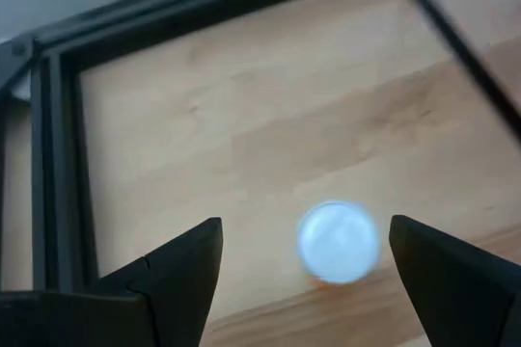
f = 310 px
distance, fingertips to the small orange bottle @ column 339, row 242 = 0.014 m
